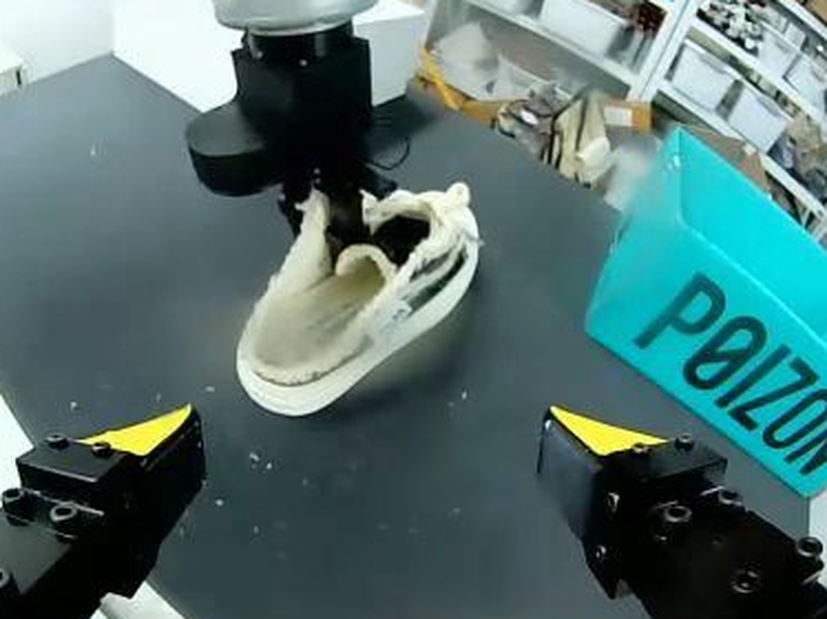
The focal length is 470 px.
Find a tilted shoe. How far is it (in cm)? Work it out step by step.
Pixel: (341, 315)
Endpoints: (303, 219), (401, 350)
Apparent span = sqrt((401 - 303)^2 + (350 - 219)^2) = 164 px
Real span: about 11.7 cm
Depth = focal length * real span / apparent span = 470 * 11.7 / 164 = 33.5 cm
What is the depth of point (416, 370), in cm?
35.8
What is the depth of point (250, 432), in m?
0.29
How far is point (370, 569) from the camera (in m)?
0.24
